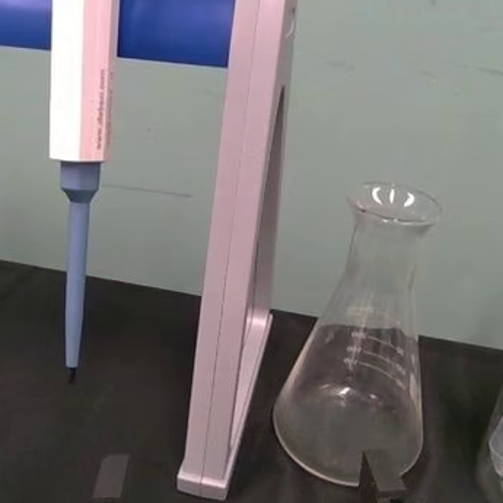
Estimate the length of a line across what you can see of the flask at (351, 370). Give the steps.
Real size ~ 15.6 cm
Opposite edges: (343, 485), (364, 186)
Apparent size = sqrt((364 - 343)**2 + (485 - 186)**2) = 300 px
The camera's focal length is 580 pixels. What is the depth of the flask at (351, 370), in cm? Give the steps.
Distance from the camera = focal length * real size / apparent size = 580 * 15.6 / 300 = 30.2 cm
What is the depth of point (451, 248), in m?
0.657
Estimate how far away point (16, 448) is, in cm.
32.0
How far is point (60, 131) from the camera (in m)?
0.236
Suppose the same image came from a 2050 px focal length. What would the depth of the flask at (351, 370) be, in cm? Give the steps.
Distance from the camera = focal length * real size / apparent size = 2050 * 15.6 / 300 = 106.6 cm
